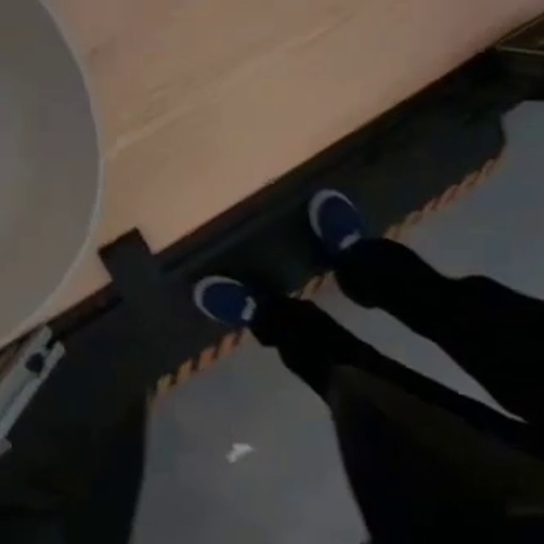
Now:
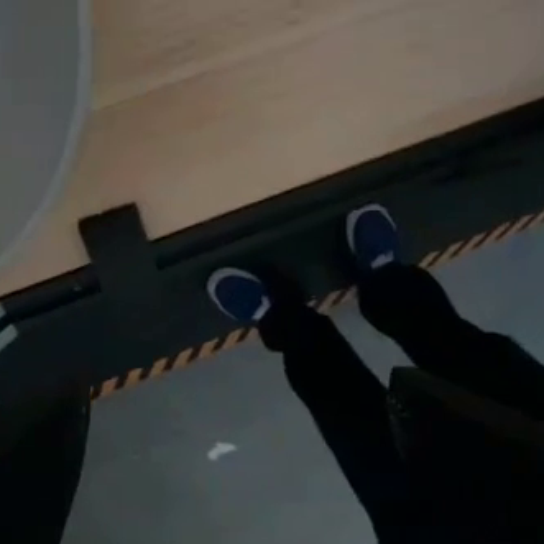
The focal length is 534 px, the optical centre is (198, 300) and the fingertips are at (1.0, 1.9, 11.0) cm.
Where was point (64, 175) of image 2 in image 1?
[96, 225]
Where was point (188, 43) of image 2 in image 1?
[151, 105]
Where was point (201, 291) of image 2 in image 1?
[191, 301]
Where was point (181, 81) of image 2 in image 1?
[153, 132]
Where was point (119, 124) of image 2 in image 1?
[117, 171]
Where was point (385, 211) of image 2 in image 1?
[342, 195]
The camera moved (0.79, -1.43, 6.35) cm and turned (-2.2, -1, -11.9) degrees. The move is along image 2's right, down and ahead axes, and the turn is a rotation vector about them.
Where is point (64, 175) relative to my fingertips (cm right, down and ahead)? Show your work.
Same point in image 1: (96, 225)
Lens distortion: small
With the camera's turn undone = (96, 225) rotated by (2.2, 1, 11.9) degrees = (125, 186)
Shift in x = 125 - 64 = 61 px
Pixels from centre = 125 - 198 = -73 px
Depth = (focal length * move right - pixels from centre * move ahead) / shift = (534 * 0.79 - (-73) * 6.35) / 61 = (421.86 - (-463.55)) / 61 = 885.41 / 61 = 14.5 cm
Right of the camera = (x - centre x) * depth / focal length = (64 - 198) * 14.5 / 534 = -3.6 cm
Down from the camera = (y - centre y) * depth / focal length = (175 - 300) * 14.5 / 534 = -3.4 cm
Offset = (right, down, depth) - fingertips = (-3.6, -3.4, 14.5) - (1.0, 1.9, 11.0) = (-4.6, -5.3, 3.5) cm
Between the fingers? no
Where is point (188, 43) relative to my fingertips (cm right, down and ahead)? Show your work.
Same point in image 1: (151, 105)
Lens distortion: small
With the camera's turn undone = (151, 105) rotated by (2.2, 1, 11.9) degrees = (204, 77)
Shift in y = 77 - 43 = 34 px
Pixels from centre = 77 - 300 = -223 px
Depth = (focal length * move down - pixels from centre * move ahead) / shift = (534 * (-1.43) - (-223) * 6.35) / 34 = (-763.62 - (-1416.05)) / 34 = 652.43 / 34 = 19.2 cm
Right of the camera = (x - centre x) * depth / focal length = (188 - 198) * 19.2 / 534 = -0.4 cm
Down from the camera = (y - centre y) * depth / focal length = (43 - 300) * 19.2 / 534 = -9.2 cm
Offset = (right, down, depth) - fingertips = (-0.4, -9.2, 19.2) - (1.0, 1.9, 11.0) = (-1.4, -11.1, 8.2) cm
Between the fingers? no
